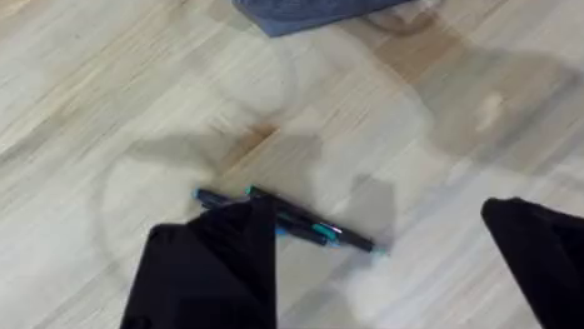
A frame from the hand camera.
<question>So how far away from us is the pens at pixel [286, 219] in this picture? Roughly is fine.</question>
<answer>42 centimetres</answer>
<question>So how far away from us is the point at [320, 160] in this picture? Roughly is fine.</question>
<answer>43 centimetres</answer>
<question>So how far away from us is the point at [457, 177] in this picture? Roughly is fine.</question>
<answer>45 centimetres</answer>
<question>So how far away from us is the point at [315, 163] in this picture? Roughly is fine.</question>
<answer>43 centimetres</answer>
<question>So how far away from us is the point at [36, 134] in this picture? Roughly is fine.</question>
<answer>40 centimetres</answer>
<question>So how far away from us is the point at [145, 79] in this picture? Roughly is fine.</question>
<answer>41 centimetres</answer>
